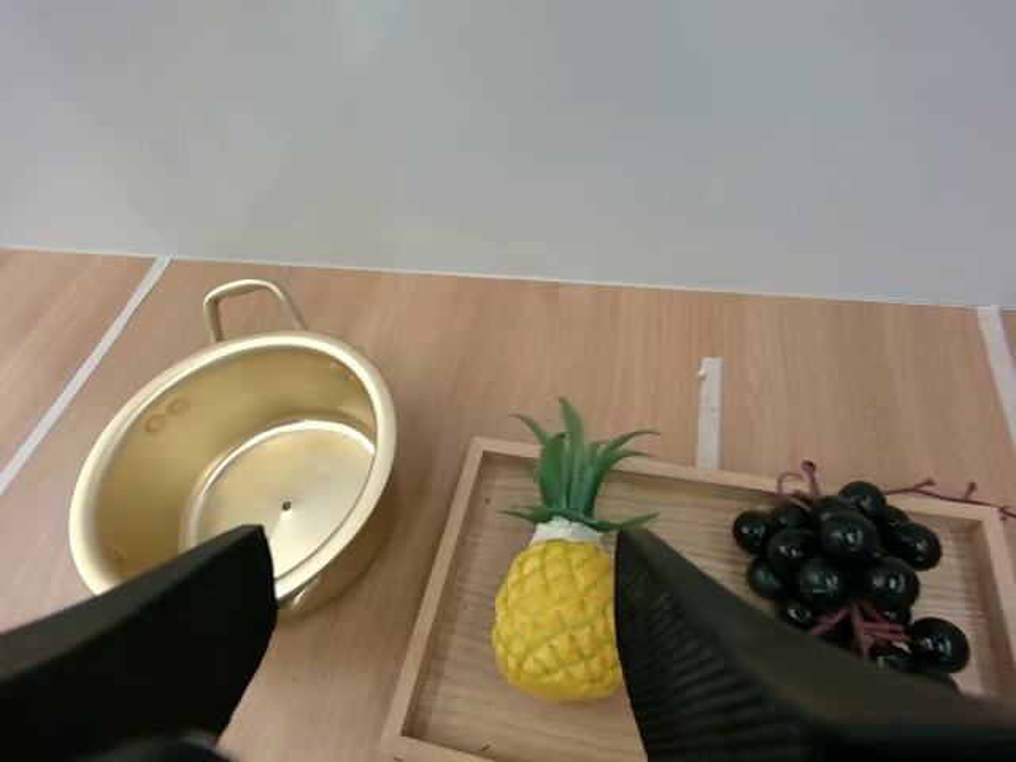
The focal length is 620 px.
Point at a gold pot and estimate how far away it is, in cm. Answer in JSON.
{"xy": [265, 429], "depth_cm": 38.6}
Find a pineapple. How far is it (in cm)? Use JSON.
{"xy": [556, 643], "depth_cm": 23.8}
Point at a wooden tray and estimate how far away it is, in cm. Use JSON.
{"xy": [456, 713], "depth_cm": 28.0}
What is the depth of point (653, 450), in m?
0.35
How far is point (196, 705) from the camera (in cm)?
8.8
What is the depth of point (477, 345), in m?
0.42
